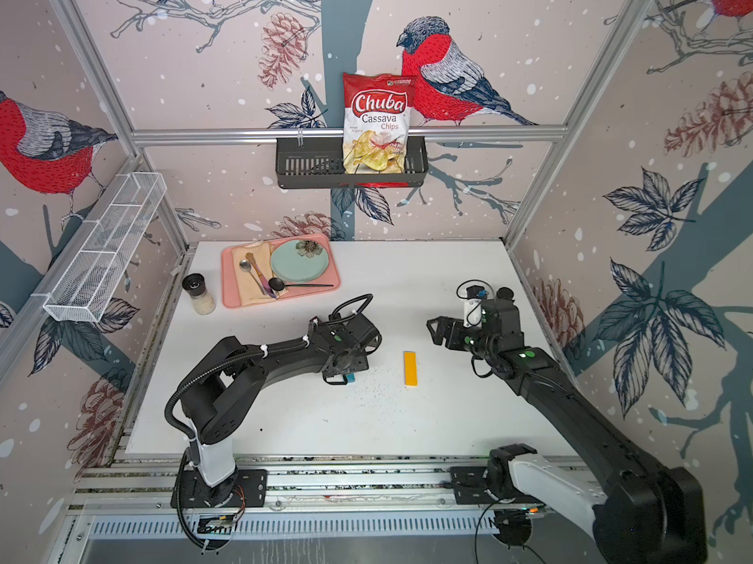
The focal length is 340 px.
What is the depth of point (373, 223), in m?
1.222
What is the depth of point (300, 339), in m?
0.589
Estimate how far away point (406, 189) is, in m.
1.120
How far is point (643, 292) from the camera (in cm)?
74.8
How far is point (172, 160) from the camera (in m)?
1.015
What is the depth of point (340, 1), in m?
0.753
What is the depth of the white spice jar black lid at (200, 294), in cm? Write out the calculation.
Opposite edges: (188, 273), (211, 314)
True size ≈ 14.3 cm
Apparent size = √((211 − 188)² + (314 − 273)²) = 47 px
Distance from the camera = focal length × true size ÷ apparent size = 340 × 14.3 ÷ 47 = 103.4 cm
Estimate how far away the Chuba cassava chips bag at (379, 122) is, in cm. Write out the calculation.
Opposite edges: (379, 72), (379, 172)
True size ≈ 24.0 cm
Apparent size = 172 − 72 = 100 px
Distance from the camera = focal length × true size ÷ apparent size = 340 × 24.0 ÷ 100 = 81.6 cm
